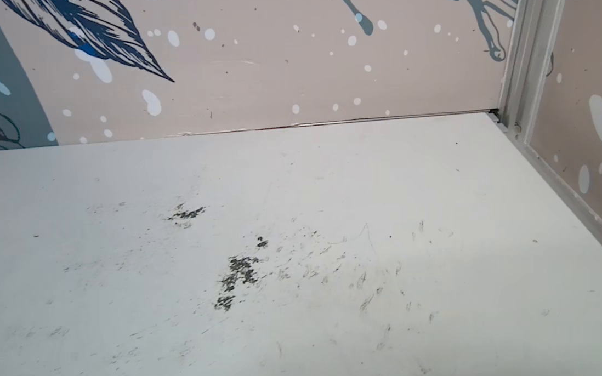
Input: Which is more close to camera, pixel (542, 18) or pixel (22, 154)? Answer in a sentence.
Output: It's pixel (542, 18).
Input: Answer this for the image: pixel (138, 225) closer to the camera than pixel (118, 283)?
Output: No.
Input: Pixel (522, 268) is less than 10 cm from camera, true?
Output: No.
Input: how far between pixel (411, 109) and pixel (542, 18)
Use centimeters. Answer in a sentence.
Output: I get 18.4 cm.
Input: Which of pixel (471, 309) and pixel (411, 109) is at the greater distance from the camera? Answer in a sentence.
Output: I think pixel (411, 109).
Input: how far is it pixel (22, 154) to pixel (471, 309)
Use centimeters. Tell me briefly.
Output: Roughly 47.2 cm.
